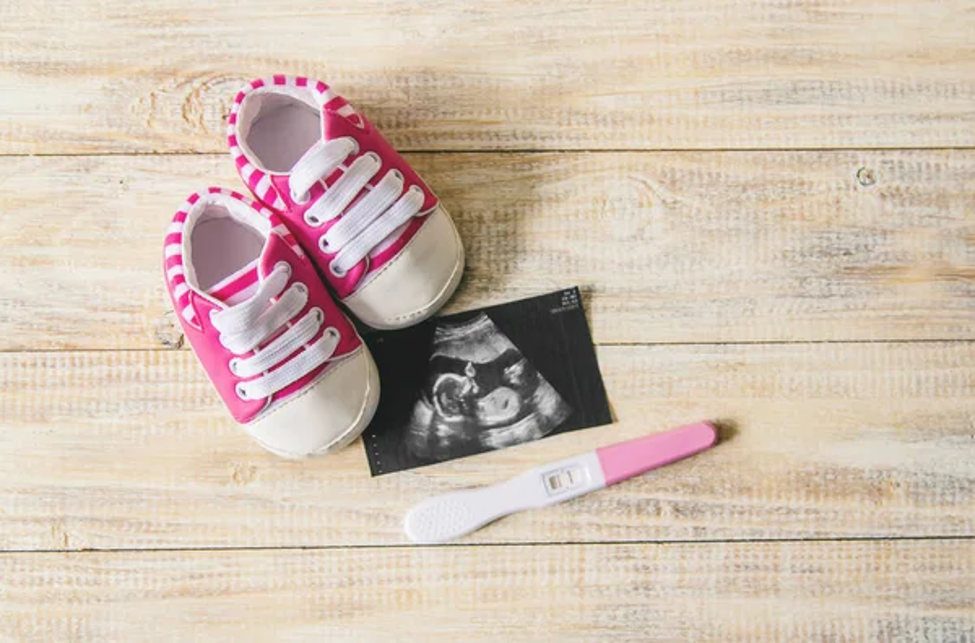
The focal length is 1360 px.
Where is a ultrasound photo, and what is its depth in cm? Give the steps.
Location: (485, 384)
Edges: (368, 429), (592, 348)
Size in the image = √((592 − 368)² + (429 − 348)²) = 238 px
Physical size ≈ 9.8 cm
Distance = focal length × physical size / size in the image = 1360 × 9.8 / 238 = 56.0 cm
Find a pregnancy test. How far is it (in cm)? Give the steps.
Location: (553, 484)
Edges: (407, 530), (715, 432)
Size in the image = √((715 − 407)² + (530 − 432)²) = 323 px
Physical size ≈ 13.1 cm
Distance = focal length × physical size / size in the image = 1360 × 13.1 / 323 = 55.2 cm
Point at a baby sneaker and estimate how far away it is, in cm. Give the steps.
Location: (265, 328)
Edges: (190, 198), (340, 445)
Size in the image = √((340 − 190)² + (445 − 198)²) = 289 px
Physical size ≈ 11.3 cm
Distance = focal length × physical size / size in the image = 1360 × 11.3 / 289 = 53.2 cm
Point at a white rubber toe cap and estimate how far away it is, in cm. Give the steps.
Location: (322, 411)
Edges: (267, 448), (377, 374)
Size in the image = √((377 − 267)² + (448 − 374)²) = 133 px
Physical size ≈ 5.3 cm
Distance = focal length × physical size / size in the image = 1360 × 5.3 / 133 = 54.2 cm
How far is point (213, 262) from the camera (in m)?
0.541
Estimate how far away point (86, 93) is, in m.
0.576
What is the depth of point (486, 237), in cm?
56.8
